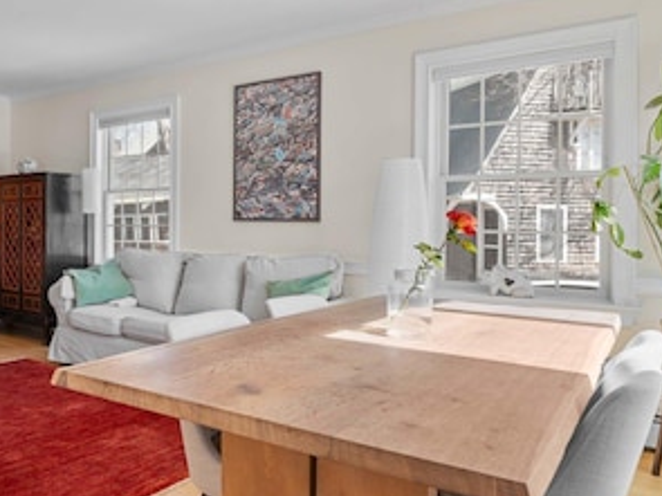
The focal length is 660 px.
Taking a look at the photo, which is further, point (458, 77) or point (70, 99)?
point (70, 99)

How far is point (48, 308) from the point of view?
17.3ft

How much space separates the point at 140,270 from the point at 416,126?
2298 millimetres

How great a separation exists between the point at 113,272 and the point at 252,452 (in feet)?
12.2

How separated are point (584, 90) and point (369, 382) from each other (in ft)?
9.51

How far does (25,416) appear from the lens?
132 inches

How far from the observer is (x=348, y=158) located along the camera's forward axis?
4.46 metres

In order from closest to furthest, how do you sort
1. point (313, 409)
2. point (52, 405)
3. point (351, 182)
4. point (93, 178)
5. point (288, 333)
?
point (313, 409)
point (288, 333)
point (52, 405)
point (351, 182)
point (93, 178)

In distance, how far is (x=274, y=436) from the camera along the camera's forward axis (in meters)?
1.18

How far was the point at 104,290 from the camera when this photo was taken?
4748 millimetres

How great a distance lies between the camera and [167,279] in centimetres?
479

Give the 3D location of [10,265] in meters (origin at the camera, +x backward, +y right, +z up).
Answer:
(-5.55, -2.92, -0.17)

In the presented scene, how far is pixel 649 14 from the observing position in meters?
3.62

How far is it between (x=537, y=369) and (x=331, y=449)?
0.79 metres

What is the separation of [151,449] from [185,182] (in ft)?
8.72

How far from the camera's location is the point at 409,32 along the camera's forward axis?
424 cm

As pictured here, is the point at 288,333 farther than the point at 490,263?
No

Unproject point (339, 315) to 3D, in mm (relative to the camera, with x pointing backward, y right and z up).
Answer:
(-2541, 15, -253)

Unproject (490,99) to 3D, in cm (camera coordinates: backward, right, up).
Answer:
(-411, 88, 87)

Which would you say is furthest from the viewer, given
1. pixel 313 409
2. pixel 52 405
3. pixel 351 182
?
pixel 351 182

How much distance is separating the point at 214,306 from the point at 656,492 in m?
2.66

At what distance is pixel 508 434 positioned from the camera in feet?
4.01

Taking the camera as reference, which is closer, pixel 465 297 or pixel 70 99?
pixel 465 297
